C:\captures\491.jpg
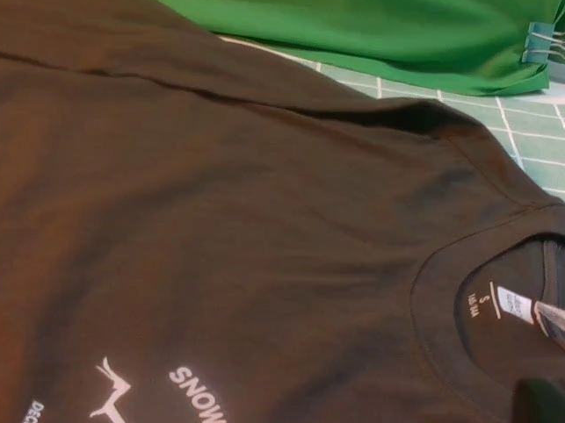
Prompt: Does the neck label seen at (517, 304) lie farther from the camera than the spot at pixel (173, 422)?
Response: yes

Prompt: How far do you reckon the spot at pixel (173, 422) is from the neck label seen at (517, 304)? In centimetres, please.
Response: 18.4 cm

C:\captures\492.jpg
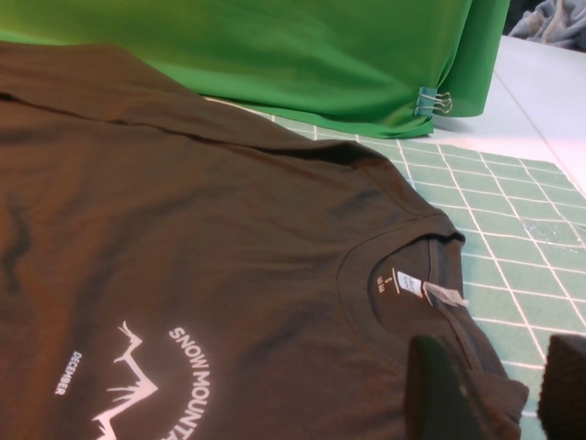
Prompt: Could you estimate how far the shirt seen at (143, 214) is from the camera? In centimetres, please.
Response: 43.1 cm

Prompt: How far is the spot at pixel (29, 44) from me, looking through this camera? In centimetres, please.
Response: 66.3 cm

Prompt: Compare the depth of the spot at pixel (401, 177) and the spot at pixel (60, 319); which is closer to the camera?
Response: the spot at pixel (60, 319)

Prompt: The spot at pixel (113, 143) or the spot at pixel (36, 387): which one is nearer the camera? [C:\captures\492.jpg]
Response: the spot at pixel (36, 387)

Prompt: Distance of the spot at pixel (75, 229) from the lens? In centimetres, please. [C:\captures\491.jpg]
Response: 41.5 cm

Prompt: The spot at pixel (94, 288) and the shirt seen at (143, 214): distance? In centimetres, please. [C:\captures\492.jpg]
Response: 9.1 cm

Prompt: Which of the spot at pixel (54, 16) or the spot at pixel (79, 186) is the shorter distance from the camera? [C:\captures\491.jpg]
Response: the spot at pixel (79, 186)

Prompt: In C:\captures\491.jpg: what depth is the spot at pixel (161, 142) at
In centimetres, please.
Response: 50.3 cm

